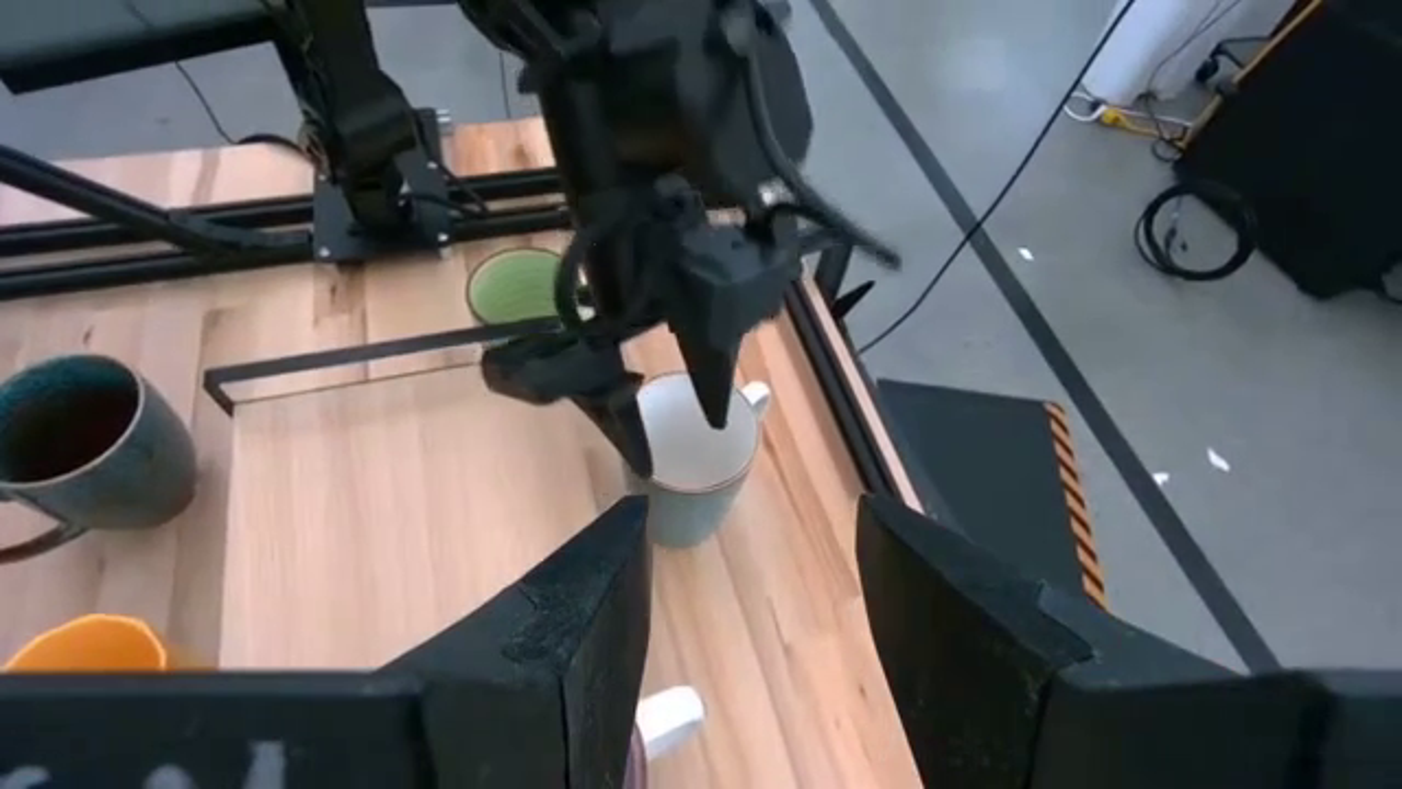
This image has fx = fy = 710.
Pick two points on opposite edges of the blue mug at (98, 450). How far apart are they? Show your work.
Physical span: about 11.7 cm
Edge pixels: (98, 356), (98, 529)
Span in pixels = 529 - 356 = 173 px
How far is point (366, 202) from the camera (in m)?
0.64
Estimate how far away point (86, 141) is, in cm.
187.8
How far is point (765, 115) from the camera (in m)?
0.27
